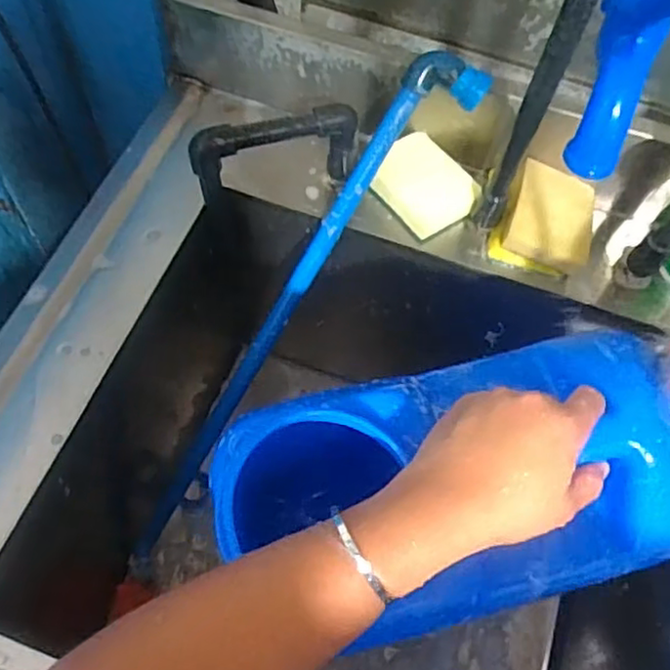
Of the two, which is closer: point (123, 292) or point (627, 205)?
point (123, 292)

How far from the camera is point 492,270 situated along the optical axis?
631 mm

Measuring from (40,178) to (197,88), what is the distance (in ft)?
0.84

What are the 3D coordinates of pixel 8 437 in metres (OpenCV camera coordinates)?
(-0.263, 0.082, 0.529)

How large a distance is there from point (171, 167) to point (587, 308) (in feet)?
1.43

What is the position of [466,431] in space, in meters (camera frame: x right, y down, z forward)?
(0.072, 0.053, 0.359)

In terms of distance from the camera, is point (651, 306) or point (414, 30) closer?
point (651, 306)

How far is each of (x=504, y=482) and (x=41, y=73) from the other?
2.331ft

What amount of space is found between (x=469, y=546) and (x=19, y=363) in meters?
0.41

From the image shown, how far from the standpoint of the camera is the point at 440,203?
630 millimetres

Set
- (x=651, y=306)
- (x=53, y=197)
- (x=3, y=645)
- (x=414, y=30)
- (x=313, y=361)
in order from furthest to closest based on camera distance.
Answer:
(x=313, y=361)
(x=53, y=197)
(x=414, y=30)
(x=651, y=306)
(x=3, y=645)

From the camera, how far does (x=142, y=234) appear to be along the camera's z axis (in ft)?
2.10

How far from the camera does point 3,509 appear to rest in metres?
0.50

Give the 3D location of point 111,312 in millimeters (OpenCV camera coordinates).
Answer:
(-201, -21, 590)

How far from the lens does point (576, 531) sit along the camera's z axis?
41.7 cm

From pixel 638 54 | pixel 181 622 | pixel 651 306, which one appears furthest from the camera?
pixel 651 306

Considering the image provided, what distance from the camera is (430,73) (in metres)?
0.57

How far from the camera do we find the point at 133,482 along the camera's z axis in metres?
0.82

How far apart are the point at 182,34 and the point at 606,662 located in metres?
0.81

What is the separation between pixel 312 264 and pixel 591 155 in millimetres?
405

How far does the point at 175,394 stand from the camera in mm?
841

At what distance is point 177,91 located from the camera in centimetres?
73.2

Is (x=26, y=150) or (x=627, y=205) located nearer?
(x=627, y=205)
